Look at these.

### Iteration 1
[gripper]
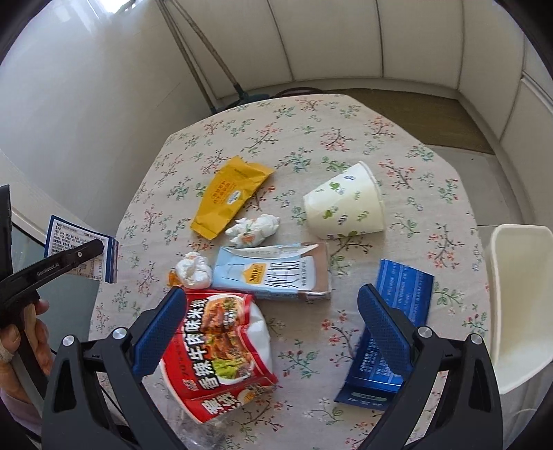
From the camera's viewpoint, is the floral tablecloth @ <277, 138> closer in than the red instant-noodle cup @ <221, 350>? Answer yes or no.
no

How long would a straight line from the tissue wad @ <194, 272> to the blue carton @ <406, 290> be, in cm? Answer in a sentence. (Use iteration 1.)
The distance from the tissue wad @ <194, 272> to the blue carton @ <406, 290> is 18.7 cm.

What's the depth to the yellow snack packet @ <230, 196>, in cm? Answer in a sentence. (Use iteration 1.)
The yellow snack packet @ <230, 196> is at a depth of 29.2 cm.


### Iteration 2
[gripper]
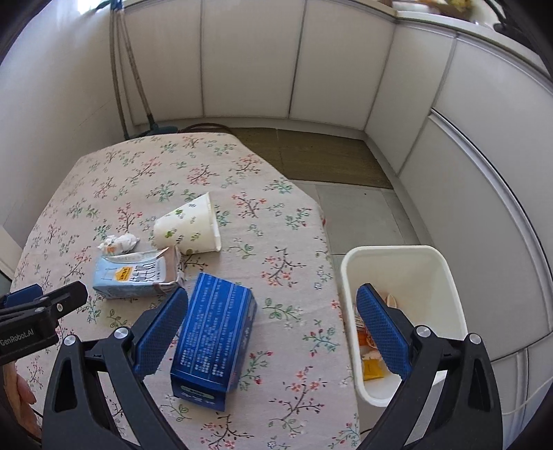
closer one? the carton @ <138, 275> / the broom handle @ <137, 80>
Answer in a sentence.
Of the carton @ <138, 275> and the broom handle @ <137, 80>, the one in front from the camera's view is the carton.

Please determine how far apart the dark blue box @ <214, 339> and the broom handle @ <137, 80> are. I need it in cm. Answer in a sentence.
The actual distance between the dark blue box @ <214, 339> and the broom handle @ <137, 80> is close to 84.5 cm.

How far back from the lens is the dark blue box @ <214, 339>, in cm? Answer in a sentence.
In this image, the depth of the dark blue box @ <214, 339> is roughly 16.8 cm.

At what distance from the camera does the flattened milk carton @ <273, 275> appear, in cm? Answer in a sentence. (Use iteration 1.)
The distance between the camera and the flattened milk carton @ <273, 275> comes out to 20.2 cm.

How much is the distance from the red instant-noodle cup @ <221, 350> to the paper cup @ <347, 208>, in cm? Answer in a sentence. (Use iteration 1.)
Between the red instant-noodle cup @ <221, 350> and the paper cup @ <347, 208>, the distance is 17.3 cm.


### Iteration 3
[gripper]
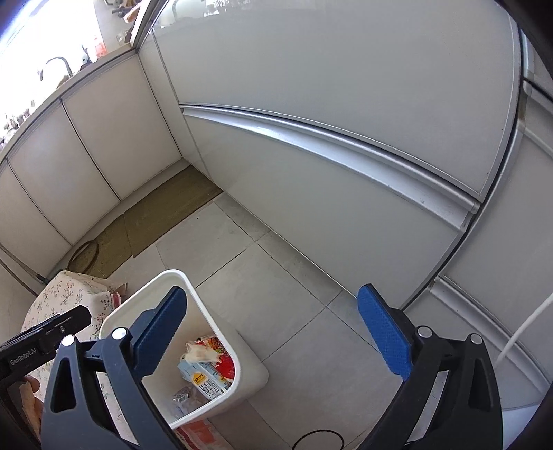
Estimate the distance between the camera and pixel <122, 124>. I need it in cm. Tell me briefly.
The distance between the lens and pixel <122, 124> is 70.2 cm.

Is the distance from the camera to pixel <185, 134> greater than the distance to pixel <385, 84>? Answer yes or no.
yes

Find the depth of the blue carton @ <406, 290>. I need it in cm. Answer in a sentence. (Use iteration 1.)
As far as I can tell, the blue carton @ <406, 290> is 14.6 cm from the camera.

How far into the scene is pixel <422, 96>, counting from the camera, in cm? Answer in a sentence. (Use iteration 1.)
The estimated depth of pixel <422, 96> from the camera is 65.7 cm.

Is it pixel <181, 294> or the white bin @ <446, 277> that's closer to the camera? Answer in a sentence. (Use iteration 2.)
Between pixel <181, 294> and the white bin @ <446, 277>, the one that comes first in depth is pixel <181, 294>.

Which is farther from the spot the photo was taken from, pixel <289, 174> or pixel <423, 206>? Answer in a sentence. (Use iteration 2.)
Comparing how far pixel <289, 174> and pixel <423, 206> are from the camera, the farther is pixel <289, 174>.

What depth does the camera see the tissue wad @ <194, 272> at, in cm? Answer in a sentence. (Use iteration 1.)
The estimated depth of the tissue wad @ <194, 272> from the camera is 18.4 cm.

